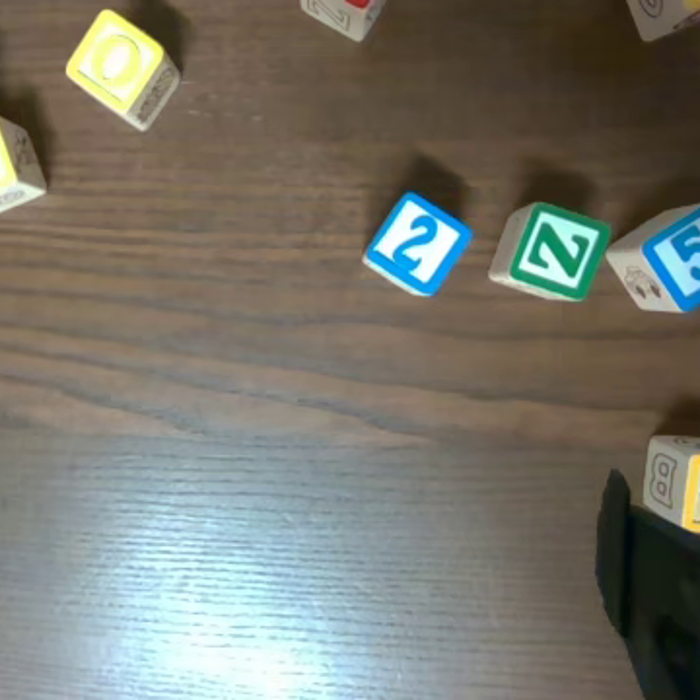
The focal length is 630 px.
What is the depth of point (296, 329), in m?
0.273
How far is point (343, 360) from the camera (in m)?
0.273
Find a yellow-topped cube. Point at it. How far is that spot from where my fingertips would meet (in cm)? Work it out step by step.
Where the fingertips would meet: pixel (258, 578), depth ≈ 9.5 cm
Yellow-topped cube: pixel (121, 69), depth ≈ 24.1 cm
Forward = object depth - fingertip depth = 24.1 - 9.5 = 14.6 cm
Right of the fingertips ≈ -5.3 cm
Down from the fingertips ≈ -14.1 cm
Distance = √(forward² + right² + down²) = √(14.6² + (-5.3)² + (-14.1)²) = 21.0 cm
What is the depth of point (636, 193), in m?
0.256
